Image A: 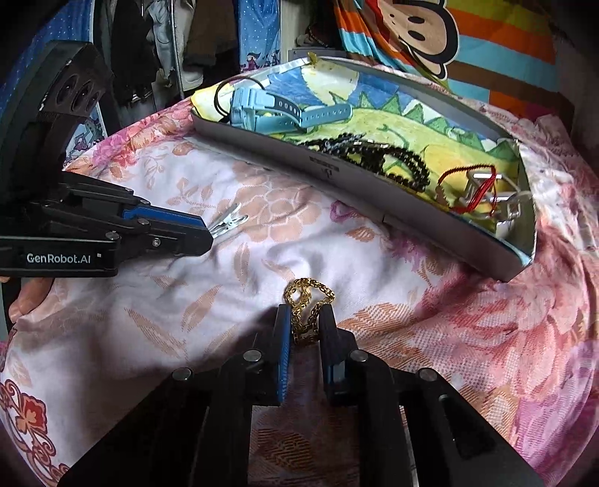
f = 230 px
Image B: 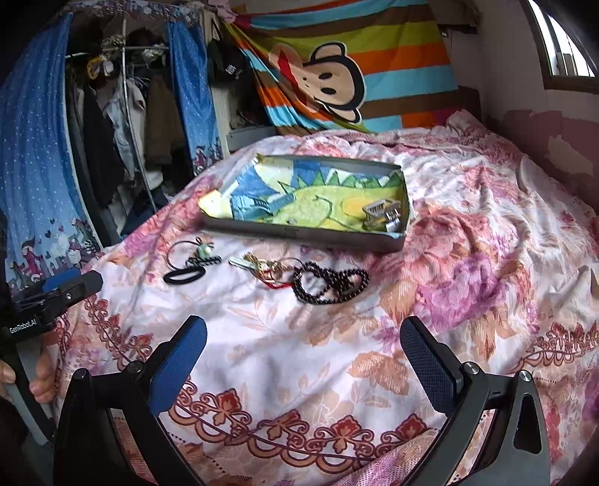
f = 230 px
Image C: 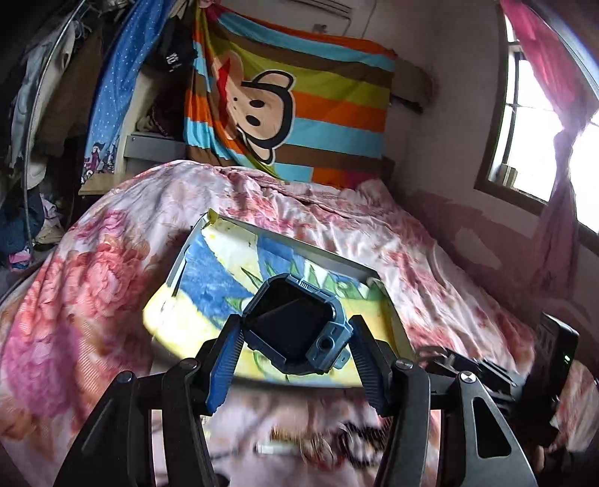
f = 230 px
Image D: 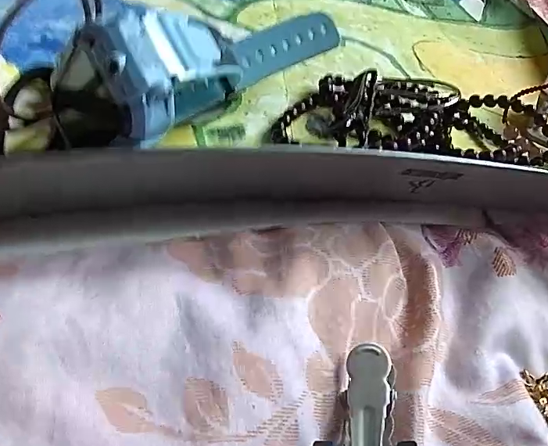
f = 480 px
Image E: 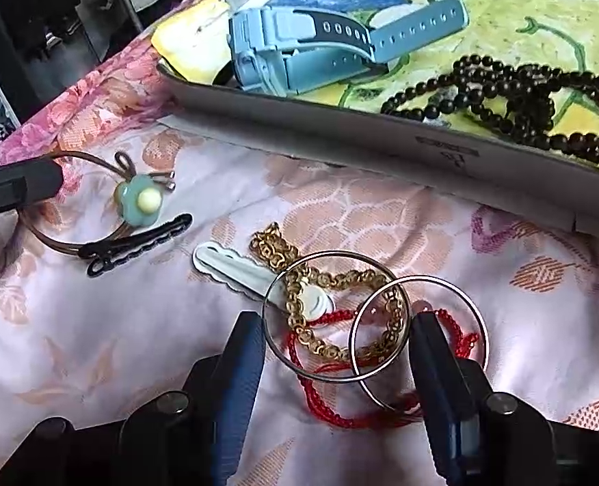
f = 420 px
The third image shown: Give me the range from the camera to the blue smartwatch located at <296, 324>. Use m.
0.100

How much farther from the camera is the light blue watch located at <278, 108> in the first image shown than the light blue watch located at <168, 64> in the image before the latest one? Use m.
0.051

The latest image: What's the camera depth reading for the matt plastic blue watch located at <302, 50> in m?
0.174

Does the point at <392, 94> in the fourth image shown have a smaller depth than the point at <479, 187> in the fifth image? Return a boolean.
false

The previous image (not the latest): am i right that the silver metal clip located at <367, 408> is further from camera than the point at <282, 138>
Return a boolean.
false

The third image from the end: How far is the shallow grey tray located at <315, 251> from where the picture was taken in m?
0.420

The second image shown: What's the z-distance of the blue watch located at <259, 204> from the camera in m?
0.369

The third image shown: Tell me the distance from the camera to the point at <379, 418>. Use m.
0.239

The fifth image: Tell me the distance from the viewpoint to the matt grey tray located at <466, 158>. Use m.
0.136

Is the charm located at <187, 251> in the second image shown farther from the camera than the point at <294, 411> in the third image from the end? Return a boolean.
true

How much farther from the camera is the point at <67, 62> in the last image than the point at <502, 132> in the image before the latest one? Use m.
0.840

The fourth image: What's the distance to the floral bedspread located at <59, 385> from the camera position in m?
0.105

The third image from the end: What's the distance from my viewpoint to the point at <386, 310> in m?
0.388

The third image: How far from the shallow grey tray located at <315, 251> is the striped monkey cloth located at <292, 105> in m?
1.339

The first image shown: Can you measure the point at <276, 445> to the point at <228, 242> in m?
0.117

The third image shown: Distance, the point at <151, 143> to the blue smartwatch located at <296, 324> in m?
1.320

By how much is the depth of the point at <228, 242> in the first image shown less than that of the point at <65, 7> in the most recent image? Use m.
0.604

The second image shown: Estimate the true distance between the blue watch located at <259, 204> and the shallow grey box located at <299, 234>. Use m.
0.091

